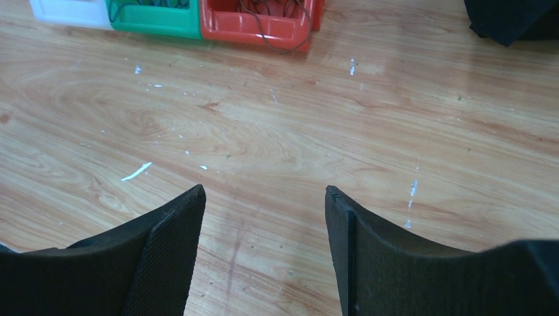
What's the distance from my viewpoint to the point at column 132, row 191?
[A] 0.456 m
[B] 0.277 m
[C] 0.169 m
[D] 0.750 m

[B] 0.277 m

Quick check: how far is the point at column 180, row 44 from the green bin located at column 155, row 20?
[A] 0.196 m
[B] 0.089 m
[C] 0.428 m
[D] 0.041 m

[D] 0.041 m

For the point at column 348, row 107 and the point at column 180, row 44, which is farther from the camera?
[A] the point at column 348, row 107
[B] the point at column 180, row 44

[B] the point at column 180, row 44

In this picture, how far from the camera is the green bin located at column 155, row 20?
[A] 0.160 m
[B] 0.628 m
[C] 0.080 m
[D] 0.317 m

[D] 0.317 m

